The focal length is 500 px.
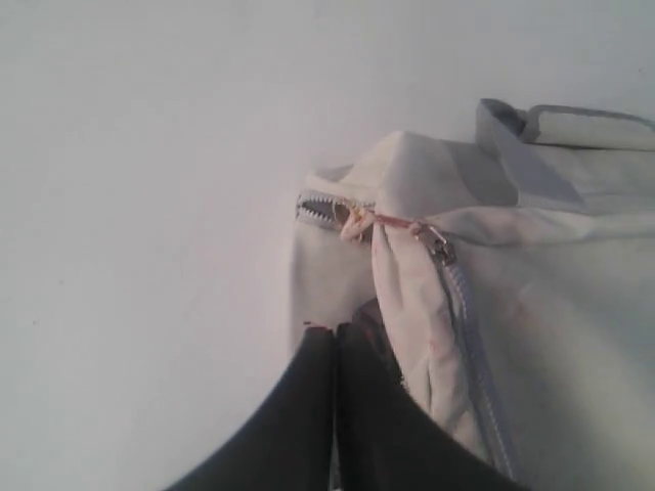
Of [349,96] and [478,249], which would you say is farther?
[349,96]

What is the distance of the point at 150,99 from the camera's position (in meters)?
0.415

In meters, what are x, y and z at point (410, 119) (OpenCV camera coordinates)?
(0.074, -0.090, 0.438)

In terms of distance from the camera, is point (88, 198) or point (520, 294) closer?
point (520, 294)

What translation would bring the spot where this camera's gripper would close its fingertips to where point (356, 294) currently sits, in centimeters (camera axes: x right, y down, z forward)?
(2.1, 2.1, 25.8)

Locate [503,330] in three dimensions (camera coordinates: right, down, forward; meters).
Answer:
(0.095, 0.058, 0.271)

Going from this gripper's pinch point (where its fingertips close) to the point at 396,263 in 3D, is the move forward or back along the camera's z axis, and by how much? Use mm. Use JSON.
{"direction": "forward", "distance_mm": 146}

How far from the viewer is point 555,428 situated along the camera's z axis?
279 mm

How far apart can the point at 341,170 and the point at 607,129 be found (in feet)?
0.747

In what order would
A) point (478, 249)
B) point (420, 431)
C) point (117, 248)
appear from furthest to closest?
point (117, 248) > point (478, 249) > point (420, 431)

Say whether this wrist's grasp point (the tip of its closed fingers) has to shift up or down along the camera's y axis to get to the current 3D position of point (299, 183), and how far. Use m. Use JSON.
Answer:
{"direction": "up", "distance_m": 0.064}

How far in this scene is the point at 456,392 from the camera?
0.250 m

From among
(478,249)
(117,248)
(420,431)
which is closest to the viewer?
(420,431)

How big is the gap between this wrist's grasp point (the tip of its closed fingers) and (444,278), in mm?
147

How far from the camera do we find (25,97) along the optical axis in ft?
1.312

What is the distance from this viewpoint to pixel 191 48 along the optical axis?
0.432m

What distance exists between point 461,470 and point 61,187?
395 millimetres

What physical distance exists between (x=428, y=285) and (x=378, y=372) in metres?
0.165

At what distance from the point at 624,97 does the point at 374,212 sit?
0.314m

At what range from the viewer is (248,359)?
369mm

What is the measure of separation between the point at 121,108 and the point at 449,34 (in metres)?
0.298

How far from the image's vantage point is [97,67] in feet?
1.362

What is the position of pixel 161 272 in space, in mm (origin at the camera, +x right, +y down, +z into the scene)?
(-124, 37, 380)

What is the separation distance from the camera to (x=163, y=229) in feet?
1.278

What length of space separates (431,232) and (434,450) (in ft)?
0.648

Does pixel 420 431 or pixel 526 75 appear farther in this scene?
pixel 526 75

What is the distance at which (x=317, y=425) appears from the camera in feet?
0.250
